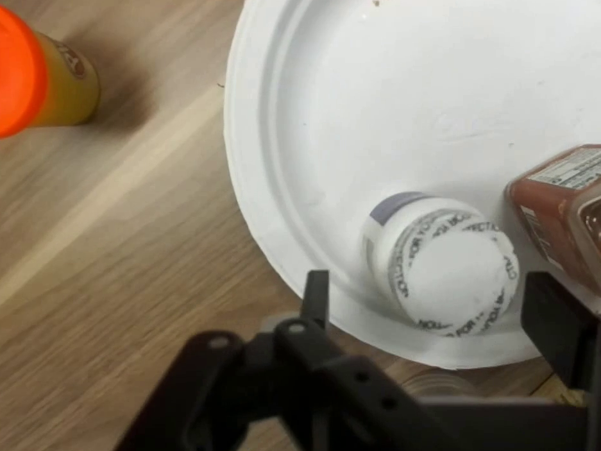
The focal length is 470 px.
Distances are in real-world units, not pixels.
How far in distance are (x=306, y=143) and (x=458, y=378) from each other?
141 mm

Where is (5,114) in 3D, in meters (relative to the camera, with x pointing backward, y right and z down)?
(-0.187, -0.110, -0.041)

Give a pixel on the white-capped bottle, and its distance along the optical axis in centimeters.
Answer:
(442, 265), 13.6 centimeters

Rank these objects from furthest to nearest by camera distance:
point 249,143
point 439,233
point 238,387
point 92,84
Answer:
1. point 92,84
2. point 249,143
3. point 439,233
4. point 238,387

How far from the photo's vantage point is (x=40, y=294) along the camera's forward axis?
258mm

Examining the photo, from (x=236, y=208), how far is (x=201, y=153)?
0.031m

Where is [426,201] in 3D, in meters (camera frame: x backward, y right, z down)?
(-0.162, 0.044, -0.009)

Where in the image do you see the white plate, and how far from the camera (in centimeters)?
(474,105), 21.1 centimeters

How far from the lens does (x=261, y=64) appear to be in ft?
0.660

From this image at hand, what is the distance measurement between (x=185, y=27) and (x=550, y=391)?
0.247m

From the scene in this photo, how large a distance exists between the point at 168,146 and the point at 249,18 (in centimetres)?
7.4

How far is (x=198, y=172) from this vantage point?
0.771 feet

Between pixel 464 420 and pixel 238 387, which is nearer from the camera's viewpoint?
pixel 464 420

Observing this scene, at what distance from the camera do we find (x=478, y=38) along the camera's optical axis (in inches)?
8.10

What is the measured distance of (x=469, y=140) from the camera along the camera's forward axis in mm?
215

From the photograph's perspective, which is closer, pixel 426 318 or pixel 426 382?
pixel 426 318

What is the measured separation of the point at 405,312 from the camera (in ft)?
0.461

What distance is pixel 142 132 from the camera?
0.235 meters

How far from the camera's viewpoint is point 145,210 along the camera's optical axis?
0.242 m
